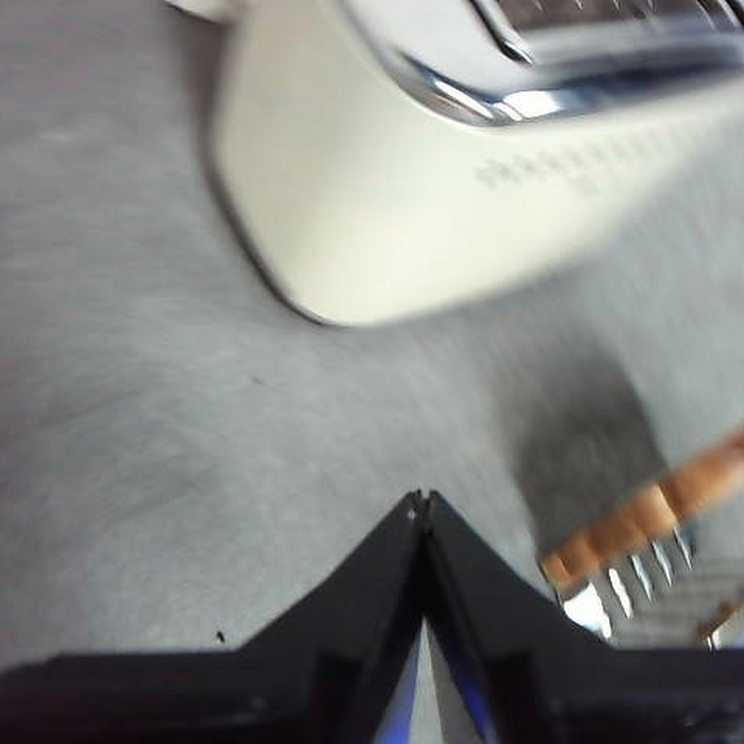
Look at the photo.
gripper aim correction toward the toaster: Left: 0.002m, up: 0.056m.
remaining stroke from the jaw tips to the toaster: 0.156m.
